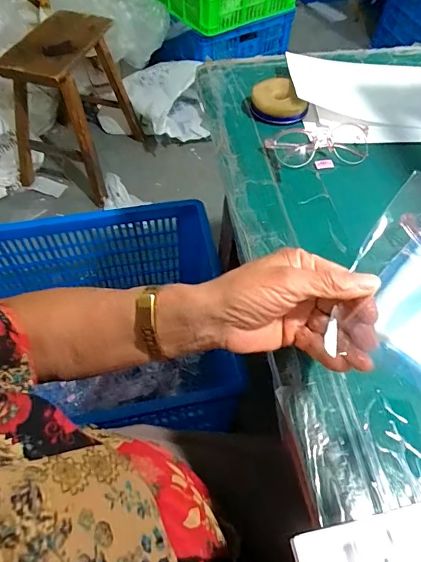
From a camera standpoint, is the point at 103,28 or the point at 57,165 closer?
the point at 103,28

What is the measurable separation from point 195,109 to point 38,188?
26.15 inches

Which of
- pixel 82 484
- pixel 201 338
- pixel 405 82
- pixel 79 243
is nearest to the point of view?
pixel 82 484

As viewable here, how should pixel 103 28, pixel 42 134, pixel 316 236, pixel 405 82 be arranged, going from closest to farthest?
pixel 316 236 → pixel 405 82 → pixel 103 28 → pixel 42 134

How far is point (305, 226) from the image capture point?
419 mm

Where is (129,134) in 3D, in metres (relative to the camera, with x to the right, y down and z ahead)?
(-0.330, -0.597, 1.569)

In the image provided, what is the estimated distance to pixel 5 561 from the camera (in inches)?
8.21

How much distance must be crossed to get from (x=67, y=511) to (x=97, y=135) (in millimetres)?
1643

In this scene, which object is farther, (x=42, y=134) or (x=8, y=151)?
(x=42, y=134)

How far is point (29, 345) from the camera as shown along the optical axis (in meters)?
0.352

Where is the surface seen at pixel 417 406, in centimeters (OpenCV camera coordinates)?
(15.8, 9.4, 33.1)

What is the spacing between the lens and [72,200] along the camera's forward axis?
142.5cm

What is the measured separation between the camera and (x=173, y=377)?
1088 millimetres

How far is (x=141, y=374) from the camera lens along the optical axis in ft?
3.526

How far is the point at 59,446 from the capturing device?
0.286 meters

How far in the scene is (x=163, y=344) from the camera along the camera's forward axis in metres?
0.326

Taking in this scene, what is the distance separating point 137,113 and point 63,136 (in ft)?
1.244

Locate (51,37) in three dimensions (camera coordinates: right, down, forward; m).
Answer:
(-0.489, -0.748, 1.150)

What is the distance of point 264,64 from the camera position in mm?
573

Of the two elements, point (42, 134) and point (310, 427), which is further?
point (42, 134)

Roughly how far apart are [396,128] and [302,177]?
15.2 centimetres

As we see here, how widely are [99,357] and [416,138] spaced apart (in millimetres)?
449

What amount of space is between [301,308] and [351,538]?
14.7 centimetres
